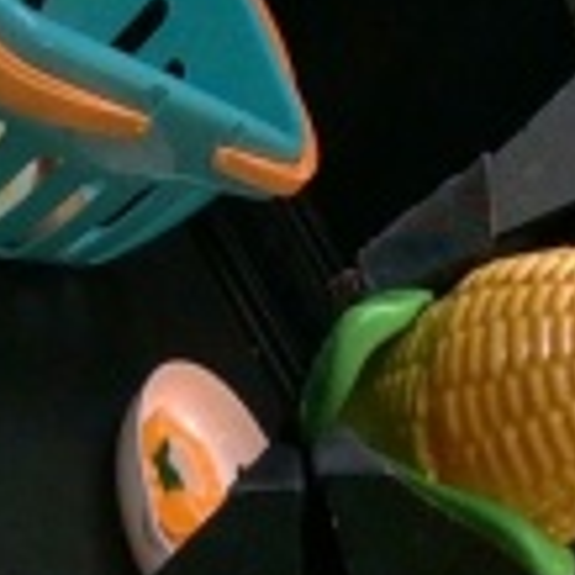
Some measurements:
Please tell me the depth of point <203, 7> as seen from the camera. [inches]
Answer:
18.5
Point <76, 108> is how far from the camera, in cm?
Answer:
26.4
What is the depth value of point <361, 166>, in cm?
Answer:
69.5
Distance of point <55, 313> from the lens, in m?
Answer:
0.385
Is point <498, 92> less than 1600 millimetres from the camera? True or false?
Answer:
true
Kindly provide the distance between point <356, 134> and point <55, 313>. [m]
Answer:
0.364
